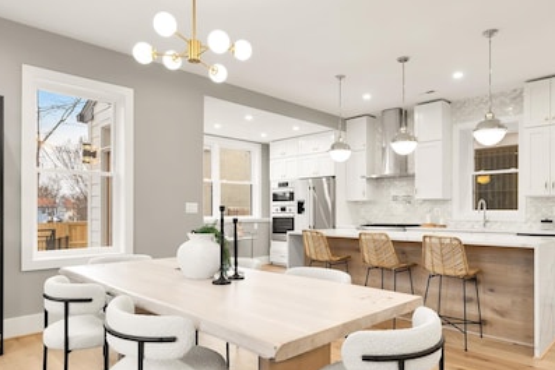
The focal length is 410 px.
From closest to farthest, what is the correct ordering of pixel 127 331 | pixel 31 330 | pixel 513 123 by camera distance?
1. pixel 127 331
2. pixel 31 330
3. pixel 513 123

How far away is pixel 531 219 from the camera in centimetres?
525

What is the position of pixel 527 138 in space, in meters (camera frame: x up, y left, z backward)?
(0.57, -3.16, -5.11)

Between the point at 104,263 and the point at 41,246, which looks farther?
the point at 41,246

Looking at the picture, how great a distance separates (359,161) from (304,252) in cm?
270

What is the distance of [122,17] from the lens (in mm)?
3635

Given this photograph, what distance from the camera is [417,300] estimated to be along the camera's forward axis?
1.77 meters

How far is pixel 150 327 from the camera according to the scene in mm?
1453

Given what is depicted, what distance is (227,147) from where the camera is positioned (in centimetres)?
811

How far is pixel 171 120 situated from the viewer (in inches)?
185

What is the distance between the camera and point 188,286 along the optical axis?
2111 millimetres

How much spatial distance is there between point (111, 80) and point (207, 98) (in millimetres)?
1223

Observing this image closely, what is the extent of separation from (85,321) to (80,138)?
251cm

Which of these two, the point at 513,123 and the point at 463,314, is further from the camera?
the point at 513,123

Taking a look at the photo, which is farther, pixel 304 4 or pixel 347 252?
pixel 347 252

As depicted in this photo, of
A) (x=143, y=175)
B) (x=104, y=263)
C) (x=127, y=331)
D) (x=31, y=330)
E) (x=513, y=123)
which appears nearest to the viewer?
(x=127, y=331)

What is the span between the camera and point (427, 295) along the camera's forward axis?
3723 mm

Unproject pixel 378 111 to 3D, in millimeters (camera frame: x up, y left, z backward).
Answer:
(1193, -1656, -6768)

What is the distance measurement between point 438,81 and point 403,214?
2.30 m

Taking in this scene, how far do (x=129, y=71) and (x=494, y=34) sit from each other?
3.57 m

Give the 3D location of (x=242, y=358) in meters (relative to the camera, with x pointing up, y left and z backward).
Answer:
(-1.33, 0.26, -3.07)

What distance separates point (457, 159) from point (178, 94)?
13.5ft

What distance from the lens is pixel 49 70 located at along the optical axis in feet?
12.8
